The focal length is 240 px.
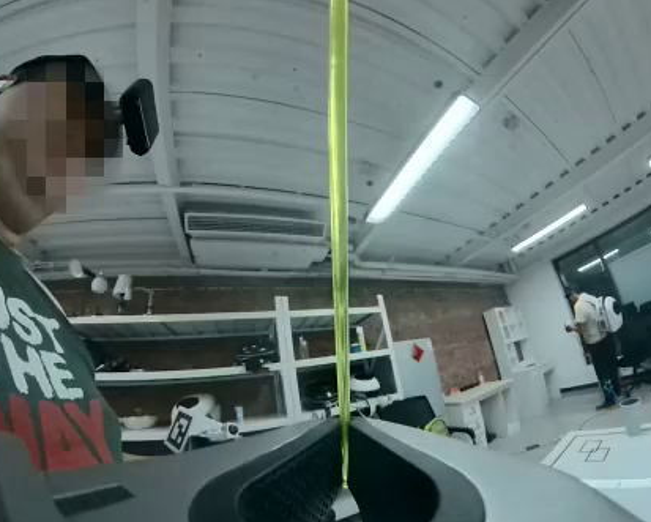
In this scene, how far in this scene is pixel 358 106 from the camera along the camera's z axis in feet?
5.11

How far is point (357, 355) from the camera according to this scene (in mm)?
1983

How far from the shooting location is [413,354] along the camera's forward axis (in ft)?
7.23

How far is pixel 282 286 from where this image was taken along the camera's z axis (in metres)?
2.82

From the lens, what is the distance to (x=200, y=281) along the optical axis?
2.54 meters

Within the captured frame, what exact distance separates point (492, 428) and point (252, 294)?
3.65 meters

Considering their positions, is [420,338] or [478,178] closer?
[478,178]

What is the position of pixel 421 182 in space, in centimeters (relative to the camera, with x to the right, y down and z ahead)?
(94.2, -81.5, 226.4)

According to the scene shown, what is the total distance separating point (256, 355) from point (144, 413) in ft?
4.43

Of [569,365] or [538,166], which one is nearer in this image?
[538,166]

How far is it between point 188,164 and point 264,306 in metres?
1.58

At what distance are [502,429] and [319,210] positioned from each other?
368.0 centimetres

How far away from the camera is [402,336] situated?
9.849 feet

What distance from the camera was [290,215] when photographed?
2480 millimetres

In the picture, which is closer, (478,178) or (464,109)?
(464,109)

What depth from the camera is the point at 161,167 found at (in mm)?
1525

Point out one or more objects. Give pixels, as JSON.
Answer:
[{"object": "star stick", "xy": [336, 213]}]

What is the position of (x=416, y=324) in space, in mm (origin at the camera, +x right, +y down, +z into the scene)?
(1314, 892, 3181)
